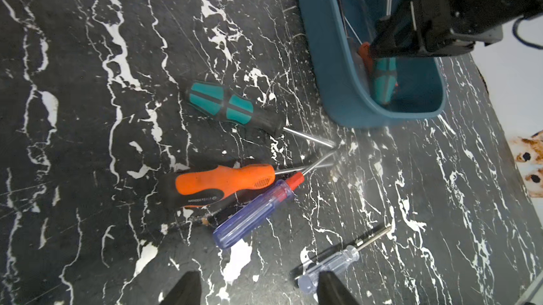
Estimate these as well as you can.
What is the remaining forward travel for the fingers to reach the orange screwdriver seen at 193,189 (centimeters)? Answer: 7.3 cm.
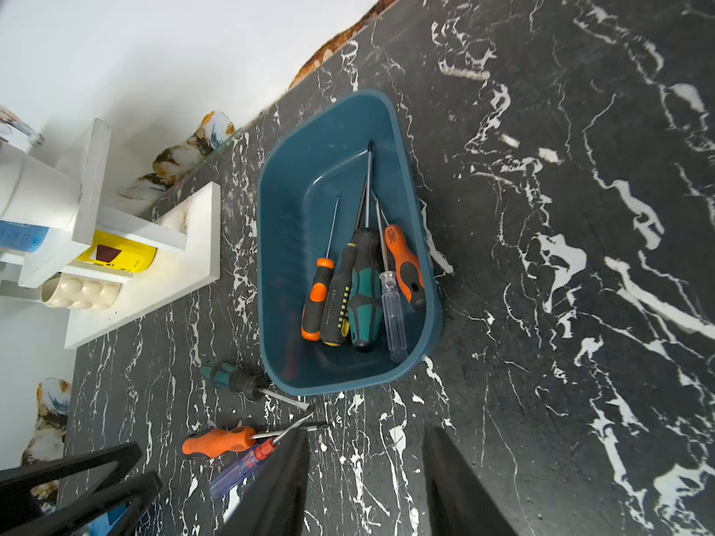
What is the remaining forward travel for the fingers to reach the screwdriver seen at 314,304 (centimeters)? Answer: 19.4 cm.
